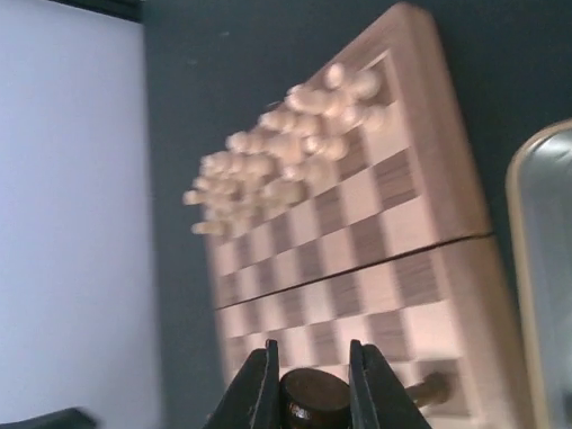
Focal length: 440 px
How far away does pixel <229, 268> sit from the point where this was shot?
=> about 42.7 cm
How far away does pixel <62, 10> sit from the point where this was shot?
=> about 72.9 cm
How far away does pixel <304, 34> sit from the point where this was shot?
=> about 36.8 cm
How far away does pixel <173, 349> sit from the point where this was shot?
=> about 61.4 cm
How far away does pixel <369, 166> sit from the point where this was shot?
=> about 27.4 cm
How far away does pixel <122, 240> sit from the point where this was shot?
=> about 72.9 cm
